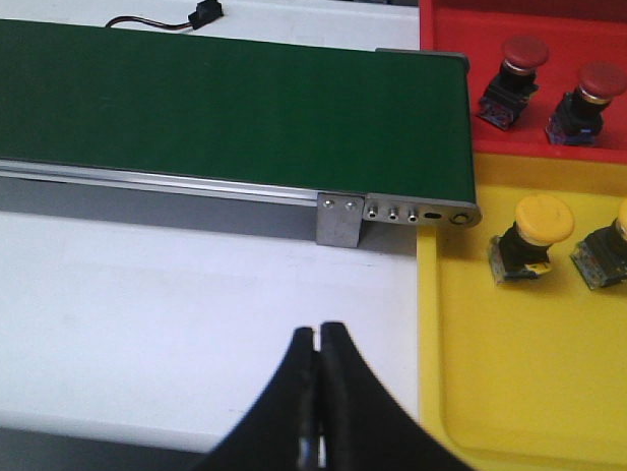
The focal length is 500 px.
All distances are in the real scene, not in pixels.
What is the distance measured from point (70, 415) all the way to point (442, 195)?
0.289 meters

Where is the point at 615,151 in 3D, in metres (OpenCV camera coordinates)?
(0.250, -0.070, 0.417)

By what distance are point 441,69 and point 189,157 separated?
0.216 m

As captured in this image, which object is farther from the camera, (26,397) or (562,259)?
(562,259)

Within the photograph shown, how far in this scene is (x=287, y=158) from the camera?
0.361 meters

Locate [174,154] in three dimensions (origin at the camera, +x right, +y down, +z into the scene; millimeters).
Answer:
(-100, -59, 361)

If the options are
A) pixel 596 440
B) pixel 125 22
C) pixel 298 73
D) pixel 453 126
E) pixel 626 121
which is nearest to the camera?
pixel 596 440

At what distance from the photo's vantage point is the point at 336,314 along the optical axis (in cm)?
37.4

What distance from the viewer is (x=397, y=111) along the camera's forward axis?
38.6 cm

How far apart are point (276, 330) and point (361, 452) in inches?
12.01

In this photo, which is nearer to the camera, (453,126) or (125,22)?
(453,126)

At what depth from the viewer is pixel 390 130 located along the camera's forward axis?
37.6 cm

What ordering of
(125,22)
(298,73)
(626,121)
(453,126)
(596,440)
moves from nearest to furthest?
(596,440) < (453,126) < (298,73) < (626,121) < (125,22)

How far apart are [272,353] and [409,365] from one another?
0.096m

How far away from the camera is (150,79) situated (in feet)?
1.311

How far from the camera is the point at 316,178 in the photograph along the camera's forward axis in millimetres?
352

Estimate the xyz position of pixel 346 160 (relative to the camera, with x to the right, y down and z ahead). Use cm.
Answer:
(2.4, -5.4, 36.1)

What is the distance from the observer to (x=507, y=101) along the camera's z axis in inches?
17.55

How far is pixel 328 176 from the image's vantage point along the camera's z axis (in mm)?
353

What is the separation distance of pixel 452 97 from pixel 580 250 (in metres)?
0.154

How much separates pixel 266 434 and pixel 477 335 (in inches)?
12.64

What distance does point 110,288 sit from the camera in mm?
383

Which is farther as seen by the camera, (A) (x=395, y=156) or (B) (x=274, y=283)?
(B) (x=274, y=283)
